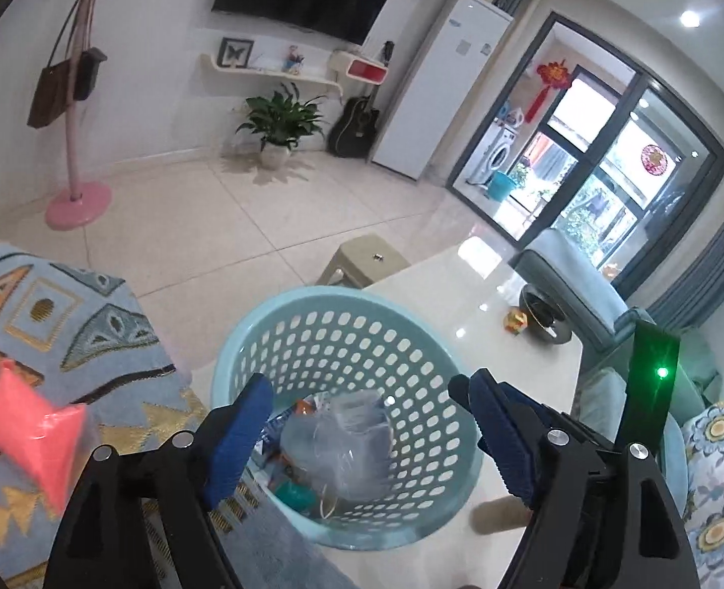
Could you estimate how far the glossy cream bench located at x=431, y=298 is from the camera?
Depth: 2.6 ft.
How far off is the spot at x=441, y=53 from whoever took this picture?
5.5 ft or so.
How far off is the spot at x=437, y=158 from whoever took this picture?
It's roughly 8.4 ft from the lens.
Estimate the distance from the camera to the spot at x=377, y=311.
The depth is 1.2 ft.
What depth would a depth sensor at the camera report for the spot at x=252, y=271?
The spot at x=252, y=271 sits about 3.8 ft away.
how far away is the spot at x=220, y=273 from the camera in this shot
Looks like 3.6 ft.
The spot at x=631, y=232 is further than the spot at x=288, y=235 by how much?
by 4.2 ft
